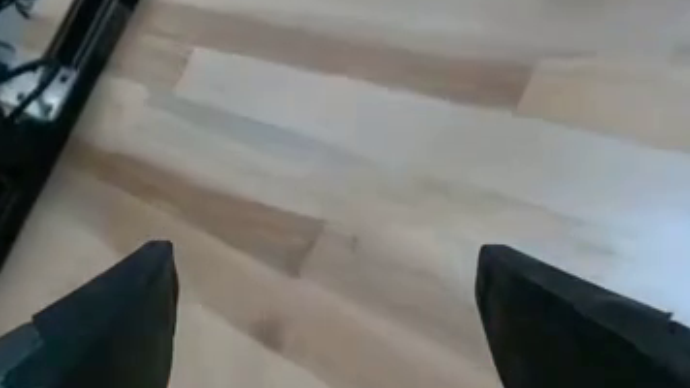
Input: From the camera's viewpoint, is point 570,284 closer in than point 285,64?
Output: Yes
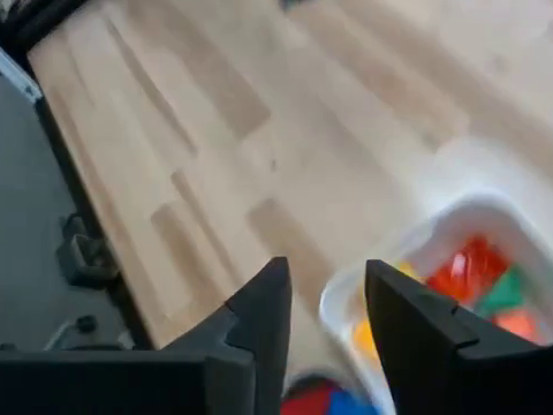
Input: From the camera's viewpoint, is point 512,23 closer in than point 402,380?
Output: No
